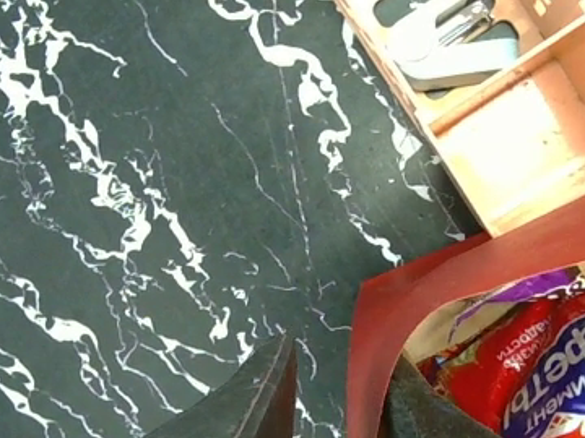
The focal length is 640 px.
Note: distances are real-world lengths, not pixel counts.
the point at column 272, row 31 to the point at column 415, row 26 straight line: 8.9 cm
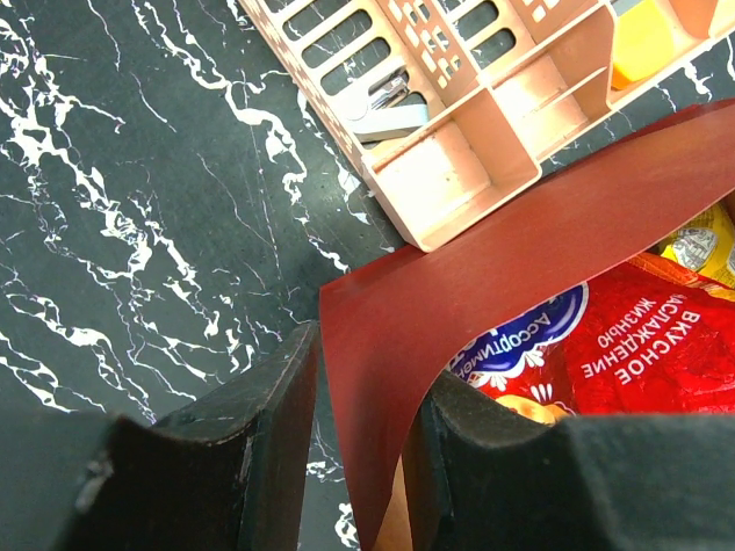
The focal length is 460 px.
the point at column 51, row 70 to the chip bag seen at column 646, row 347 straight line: 43.3 cm
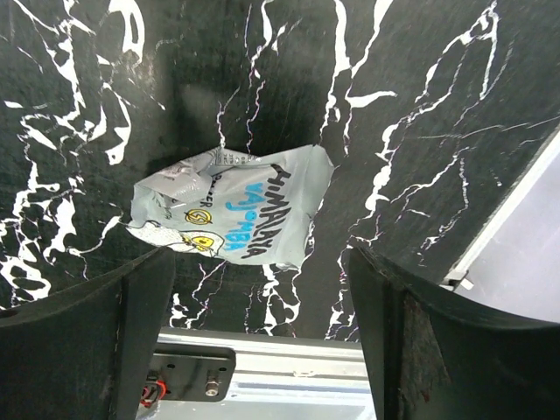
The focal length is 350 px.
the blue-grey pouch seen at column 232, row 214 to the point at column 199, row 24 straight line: 8.5 cm
